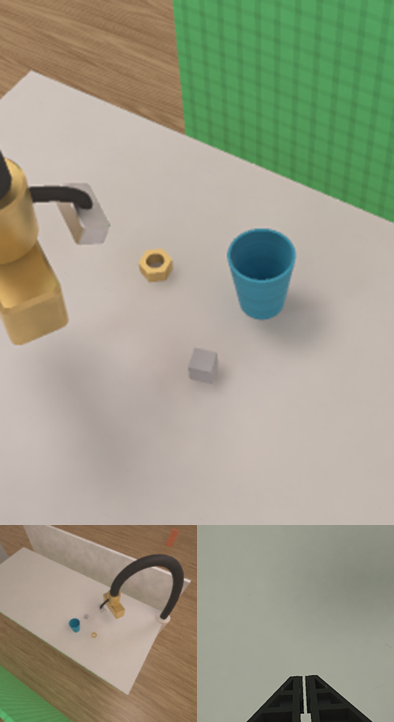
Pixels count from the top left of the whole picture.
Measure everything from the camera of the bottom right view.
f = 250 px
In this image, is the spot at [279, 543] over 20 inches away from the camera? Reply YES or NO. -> NO
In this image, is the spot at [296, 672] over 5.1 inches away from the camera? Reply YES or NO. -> YES
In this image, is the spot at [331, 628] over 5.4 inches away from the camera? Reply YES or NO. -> YES
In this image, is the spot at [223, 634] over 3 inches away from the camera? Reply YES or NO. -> YES
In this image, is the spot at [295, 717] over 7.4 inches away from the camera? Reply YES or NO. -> NO
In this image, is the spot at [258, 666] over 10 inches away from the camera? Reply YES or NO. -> NO
